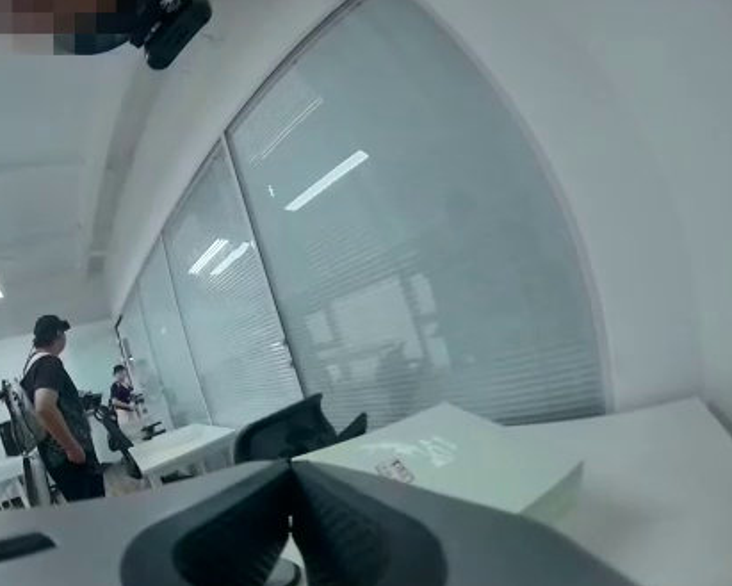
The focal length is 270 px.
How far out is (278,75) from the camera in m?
1.016

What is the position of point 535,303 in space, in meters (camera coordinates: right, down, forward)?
(0.447, 0.019, 0.689)

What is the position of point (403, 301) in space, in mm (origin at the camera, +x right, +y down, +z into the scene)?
(118, 27, 867)

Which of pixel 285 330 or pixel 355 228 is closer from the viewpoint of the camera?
pixel 355 228

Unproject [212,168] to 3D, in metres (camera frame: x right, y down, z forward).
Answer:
(-0.829, -0.743, 1.312)

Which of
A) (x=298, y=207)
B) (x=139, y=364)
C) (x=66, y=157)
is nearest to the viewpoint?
(x=298, y=207)

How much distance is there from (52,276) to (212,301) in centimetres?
381.1

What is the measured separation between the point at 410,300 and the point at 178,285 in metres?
1.651

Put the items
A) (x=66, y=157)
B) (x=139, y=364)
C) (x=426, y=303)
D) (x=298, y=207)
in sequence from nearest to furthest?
1. (x=426, y=303)
2. (x=298, y=207)
3. (x=66, y=157)
4. (x=139, y=364)

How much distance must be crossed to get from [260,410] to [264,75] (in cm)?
168.2

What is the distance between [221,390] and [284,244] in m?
1.066

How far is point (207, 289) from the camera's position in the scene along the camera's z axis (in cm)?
141.8

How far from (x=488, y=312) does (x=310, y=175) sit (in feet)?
2.549

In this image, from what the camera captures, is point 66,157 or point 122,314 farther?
point 122,314

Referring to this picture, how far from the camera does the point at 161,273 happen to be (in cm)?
177.4

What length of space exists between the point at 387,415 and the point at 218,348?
1.093 metres

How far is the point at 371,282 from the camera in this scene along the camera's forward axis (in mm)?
917

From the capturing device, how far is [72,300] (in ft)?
8.212

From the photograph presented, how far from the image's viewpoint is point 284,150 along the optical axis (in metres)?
1.045

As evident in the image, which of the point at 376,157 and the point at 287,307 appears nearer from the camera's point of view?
the point at 376,157

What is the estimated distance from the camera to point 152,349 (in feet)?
6.832

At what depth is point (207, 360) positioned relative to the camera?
150.0 centimetres

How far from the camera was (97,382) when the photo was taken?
2.479 meters
